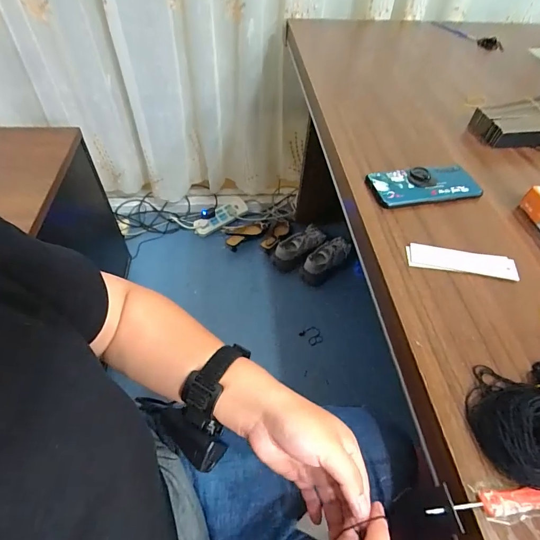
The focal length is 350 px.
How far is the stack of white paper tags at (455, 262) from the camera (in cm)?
43.1
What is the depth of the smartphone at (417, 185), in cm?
52.0
